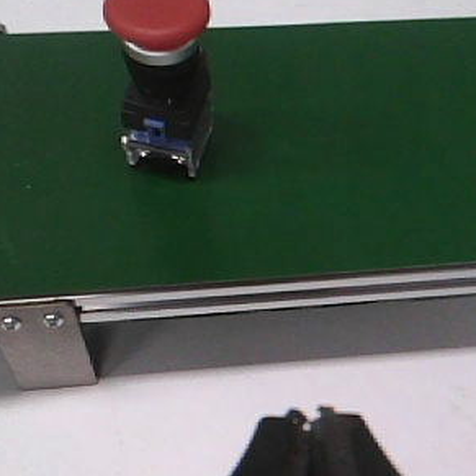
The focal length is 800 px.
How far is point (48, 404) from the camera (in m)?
0.36
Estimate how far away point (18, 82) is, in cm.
36.7
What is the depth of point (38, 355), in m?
0.34
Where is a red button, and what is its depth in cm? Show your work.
Position in the image: (156, 10)
Opposite edges: (103, 12), (210, 12)
Apparent size = 210 - 103 = 107 px
True size ≈ 3.8 cm
Depth = focal length · true size / apparent size = 800 · 3.8 / 107 = 28.4 cm
